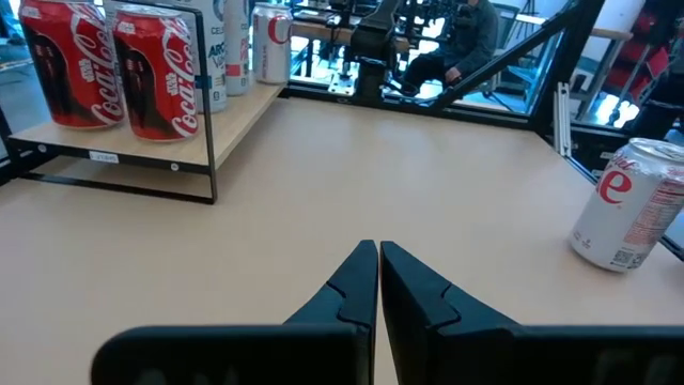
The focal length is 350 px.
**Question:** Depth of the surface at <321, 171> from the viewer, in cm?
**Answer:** 45.9 cm

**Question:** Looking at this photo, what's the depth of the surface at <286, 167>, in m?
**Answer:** 0.458 m

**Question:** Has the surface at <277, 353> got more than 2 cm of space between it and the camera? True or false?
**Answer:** True

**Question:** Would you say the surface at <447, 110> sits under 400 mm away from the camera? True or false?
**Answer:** False

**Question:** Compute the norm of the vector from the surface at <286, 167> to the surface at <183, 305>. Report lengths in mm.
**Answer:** 241 mm

